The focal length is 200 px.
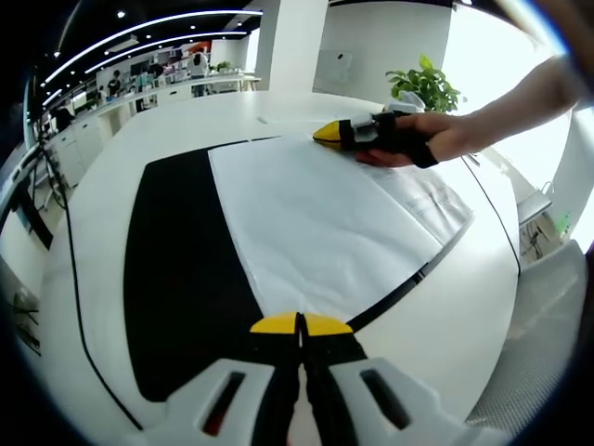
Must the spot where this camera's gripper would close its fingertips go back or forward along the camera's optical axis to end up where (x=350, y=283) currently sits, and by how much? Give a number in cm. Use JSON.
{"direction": "forward", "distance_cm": 2.9}

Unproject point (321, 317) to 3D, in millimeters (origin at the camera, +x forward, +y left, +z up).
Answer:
(98, -12, -52)

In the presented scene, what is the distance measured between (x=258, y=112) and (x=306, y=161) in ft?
1.053

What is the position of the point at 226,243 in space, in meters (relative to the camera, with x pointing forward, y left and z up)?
(0.160, 0.063, -0.018)

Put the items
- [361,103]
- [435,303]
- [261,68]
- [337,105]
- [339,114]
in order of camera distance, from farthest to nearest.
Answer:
[261,68] > [361,103] > [337,105] > [339,114] > [435,303]

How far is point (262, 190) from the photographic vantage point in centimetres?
21.5

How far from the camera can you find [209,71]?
3032mm

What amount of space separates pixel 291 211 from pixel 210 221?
82mm

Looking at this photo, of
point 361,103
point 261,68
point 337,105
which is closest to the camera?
point 337,105

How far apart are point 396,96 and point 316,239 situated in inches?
35.91

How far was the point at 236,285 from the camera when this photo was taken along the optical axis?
135 millimetres

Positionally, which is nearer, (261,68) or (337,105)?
(337,105)

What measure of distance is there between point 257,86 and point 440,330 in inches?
129.60

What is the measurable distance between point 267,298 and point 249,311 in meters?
0.016

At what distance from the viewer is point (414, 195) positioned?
24.3cm

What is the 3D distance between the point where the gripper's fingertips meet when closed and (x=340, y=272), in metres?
0.049

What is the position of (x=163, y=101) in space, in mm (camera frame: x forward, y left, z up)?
(1414, 1459, 1300)

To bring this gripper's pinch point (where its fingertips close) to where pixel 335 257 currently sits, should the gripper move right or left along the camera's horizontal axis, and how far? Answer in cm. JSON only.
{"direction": "right", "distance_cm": 2.6}

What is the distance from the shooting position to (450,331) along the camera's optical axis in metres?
0.118

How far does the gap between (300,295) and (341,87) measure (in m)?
3.504

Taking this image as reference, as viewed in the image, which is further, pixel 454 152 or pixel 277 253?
pixel 454 152

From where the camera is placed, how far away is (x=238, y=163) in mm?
254

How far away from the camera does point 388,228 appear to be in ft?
0.623

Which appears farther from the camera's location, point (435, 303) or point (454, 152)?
point (454, 152)

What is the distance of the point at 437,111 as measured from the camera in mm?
547

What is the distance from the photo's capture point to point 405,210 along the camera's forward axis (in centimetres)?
21.4

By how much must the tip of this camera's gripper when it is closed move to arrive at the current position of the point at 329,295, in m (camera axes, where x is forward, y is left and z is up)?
(0.021, -0.019, 0.005)
